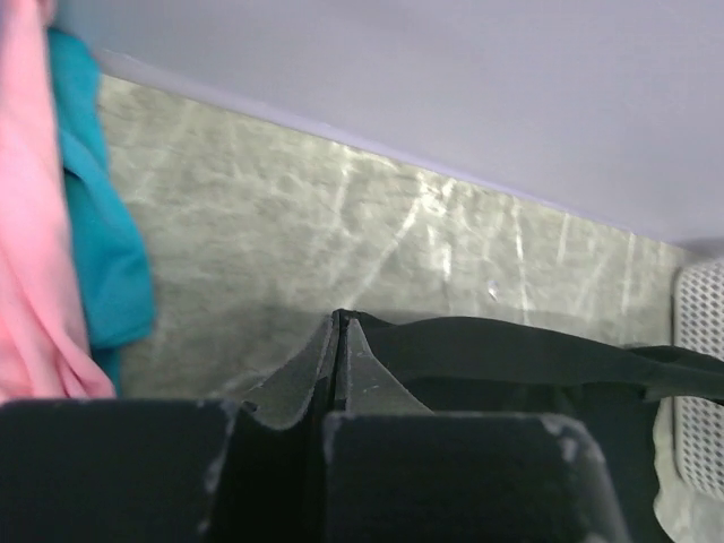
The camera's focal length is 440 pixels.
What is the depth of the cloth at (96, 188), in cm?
21.2
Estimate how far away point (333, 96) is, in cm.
26.8
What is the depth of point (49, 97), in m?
0.181
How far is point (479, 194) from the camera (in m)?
0.392
